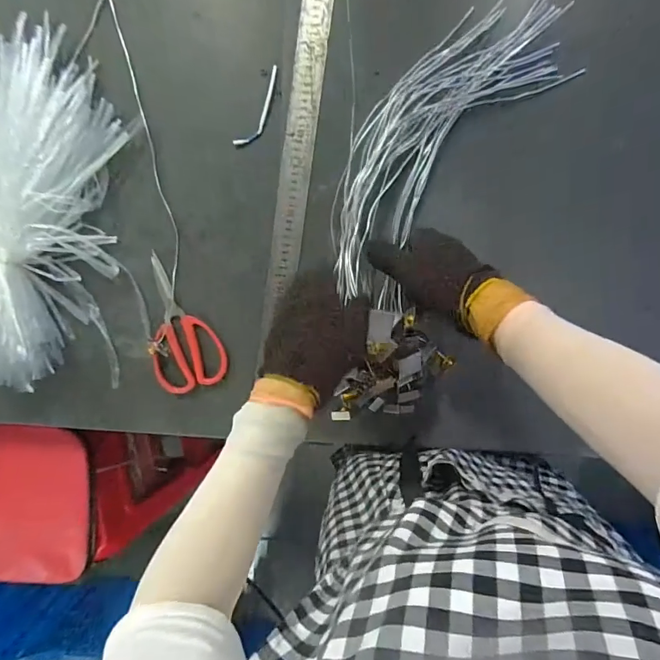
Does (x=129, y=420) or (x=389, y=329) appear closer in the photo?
(x=389, y=329)

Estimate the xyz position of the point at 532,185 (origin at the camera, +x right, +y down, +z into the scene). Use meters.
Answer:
(0.324, -0.232, 0.692)

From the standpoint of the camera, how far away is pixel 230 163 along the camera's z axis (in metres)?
0.55

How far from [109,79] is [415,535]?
0.60 meters

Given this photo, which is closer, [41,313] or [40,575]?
[41,313]

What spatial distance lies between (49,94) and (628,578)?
2.241 ft

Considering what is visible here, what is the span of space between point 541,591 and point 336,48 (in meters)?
0.56

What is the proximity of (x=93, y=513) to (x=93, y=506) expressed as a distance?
0.046 feet

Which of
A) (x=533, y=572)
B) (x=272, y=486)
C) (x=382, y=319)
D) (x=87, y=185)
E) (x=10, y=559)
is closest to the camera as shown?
(x=533, y=572)

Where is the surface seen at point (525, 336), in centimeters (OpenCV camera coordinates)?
(15.8, 0.5, 34.9)

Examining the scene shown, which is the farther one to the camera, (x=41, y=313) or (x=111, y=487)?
(x=111, y=487)

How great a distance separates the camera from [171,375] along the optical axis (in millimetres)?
587

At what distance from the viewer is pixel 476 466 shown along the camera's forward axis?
1.652 feet

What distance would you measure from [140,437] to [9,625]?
2.962 ft

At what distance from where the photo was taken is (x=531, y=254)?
72.1 centimetres

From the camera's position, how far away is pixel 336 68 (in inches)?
20.53

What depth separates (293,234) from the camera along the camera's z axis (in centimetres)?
54.8

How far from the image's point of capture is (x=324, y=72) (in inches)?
20.38

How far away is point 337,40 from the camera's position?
0.52 m

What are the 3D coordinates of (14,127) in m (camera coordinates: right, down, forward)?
(-0.360, -0.232, 0.493)

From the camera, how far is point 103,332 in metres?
0.59

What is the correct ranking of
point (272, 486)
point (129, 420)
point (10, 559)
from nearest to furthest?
1. point (272, 486)
2. point (129, 420)
3. point (10, 559)

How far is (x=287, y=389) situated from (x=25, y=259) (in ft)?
1.34
